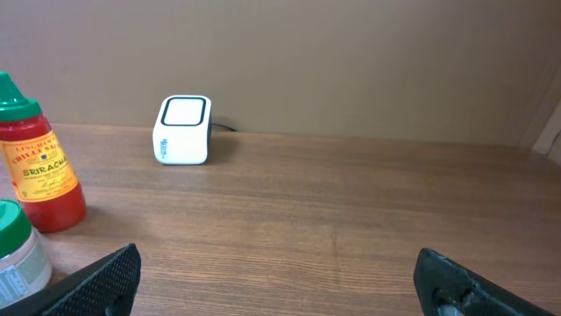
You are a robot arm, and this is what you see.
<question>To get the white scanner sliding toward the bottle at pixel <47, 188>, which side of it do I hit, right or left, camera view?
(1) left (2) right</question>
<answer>(2)</answer>
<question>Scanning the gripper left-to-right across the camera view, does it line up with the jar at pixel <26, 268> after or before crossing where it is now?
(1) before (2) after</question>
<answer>(1)</answer>
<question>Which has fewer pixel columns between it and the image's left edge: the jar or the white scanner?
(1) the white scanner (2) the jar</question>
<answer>(2)</answer>
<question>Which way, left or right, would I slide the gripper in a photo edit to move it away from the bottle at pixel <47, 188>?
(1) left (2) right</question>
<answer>(2)</answer>
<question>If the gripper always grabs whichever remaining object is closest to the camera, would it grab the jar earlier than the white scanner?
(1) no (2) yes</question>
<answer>(2)</answer>
